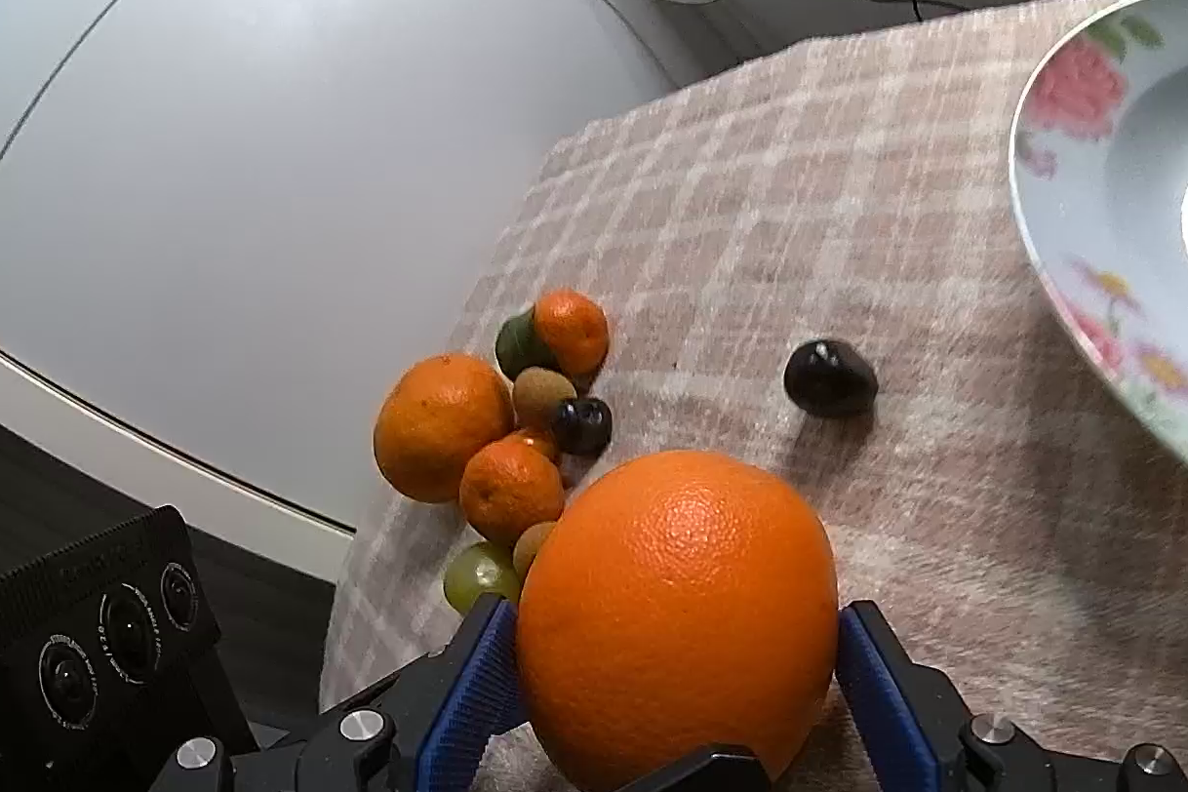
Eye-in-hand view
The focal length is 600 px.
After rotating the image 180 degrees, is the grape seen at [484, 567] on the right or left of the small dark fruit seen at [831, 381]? right
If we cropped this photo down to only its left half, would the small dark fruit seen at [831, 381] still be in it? no
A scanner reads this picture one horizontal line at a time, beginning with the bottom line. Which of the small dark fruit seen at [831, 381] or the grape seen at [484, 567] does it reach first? the grape
